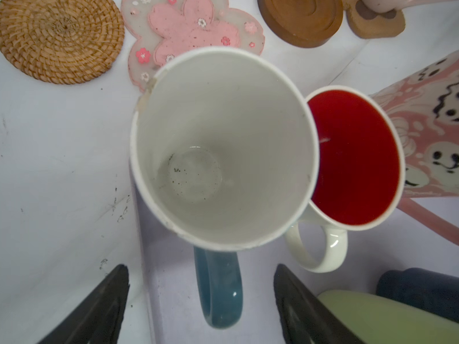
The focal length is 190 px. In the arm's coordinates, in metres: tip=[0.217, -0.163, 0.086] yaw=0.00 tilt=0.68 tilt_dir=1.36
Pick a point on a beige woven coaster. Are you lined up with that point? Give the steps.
Beige woven coaster: at (59, 39)
Spot straight below the gripper: (199, 278)
Gap right in the picture: about -0.117 m
Gap up in the picture: about 0.174 m
Picture right, in the arm's axes = (cos(yaw), sin(yaw)) = (cos(0.00), sin(0.00)) = (1.000, 0.000)
Picture up, in the arm's axes = (-sin(yaw), cos(yaw)) = (0.000, 1.000)
Move = gap right * picture right + gap up * picture up = -0.117 * (1.000, 0.000) + 0.174 * (0.000, 1.000) = (-0.117, 0.174) m
New position = tip + move = (0.217, -0.163) + (-0.117, 0.174) = (0.100, 0.011) m
Length of the move = sqrt((-0.117)^2 + 0.174^2) = 0.210 m
Lined up (within 0.02 m)? 0.210 >= 0.02, so no
